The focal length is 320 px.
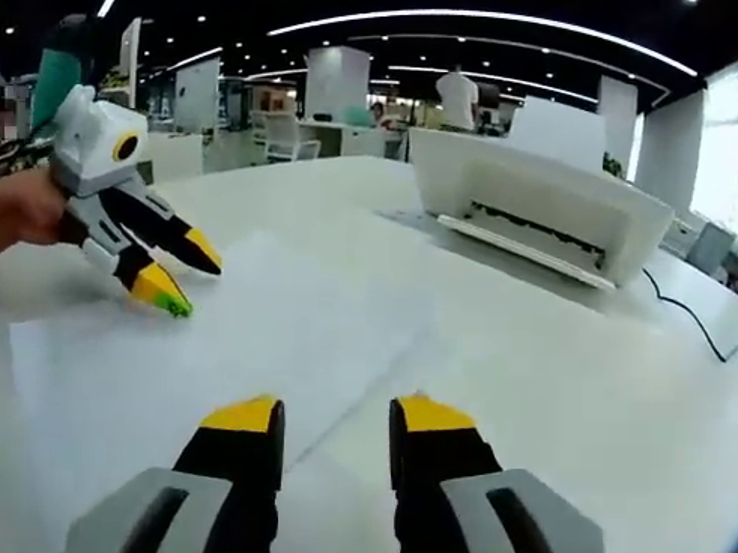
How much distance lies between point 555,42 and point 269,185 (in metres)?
5.20

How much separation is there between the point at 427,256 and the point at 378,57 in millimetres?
6542

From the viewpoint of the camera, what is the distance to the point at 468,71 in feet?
16.91

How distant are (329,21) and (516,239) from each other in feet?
16.67

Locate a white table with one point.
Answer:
(639,403)

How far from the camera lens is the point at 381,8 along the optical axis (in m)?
3.23

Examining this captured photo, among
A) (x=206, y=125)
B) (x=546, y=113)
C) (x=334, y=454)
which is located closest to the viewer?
(x=334, y=454)

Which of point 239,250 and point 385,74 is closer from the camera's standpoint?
point 239,250

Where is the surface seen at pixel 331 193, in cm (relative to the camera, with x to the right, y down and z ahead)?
(-7.2, -16.3, 59.9)

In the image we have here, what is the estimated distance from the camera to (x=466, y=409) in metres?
0.18

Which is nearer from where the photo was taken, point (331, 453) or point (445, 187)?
point (331, 453)

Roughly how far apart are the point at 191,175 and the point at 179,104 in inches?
45.70

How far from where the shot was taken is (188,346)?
19.3cm

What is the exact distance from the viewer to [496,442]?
0.16m

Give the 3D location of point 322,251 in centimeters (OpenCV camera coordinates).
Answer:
(-5.3, -2.8, 36.1)

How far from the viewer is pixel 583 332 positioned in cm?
26.9

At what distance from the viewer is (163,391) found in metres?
0.15

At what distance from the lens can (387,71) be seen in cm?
531.4
